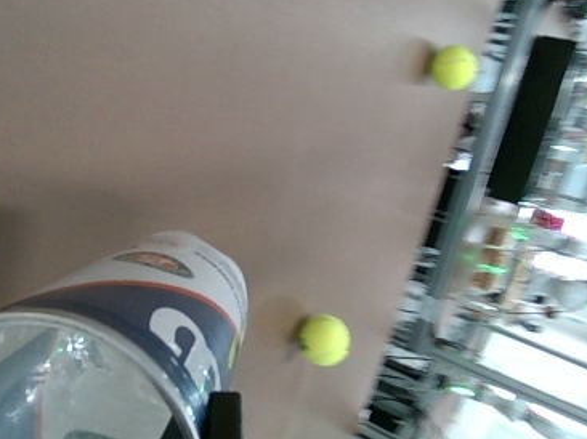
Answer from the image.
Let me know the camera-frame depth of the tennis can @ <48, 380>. 7.8 inches.
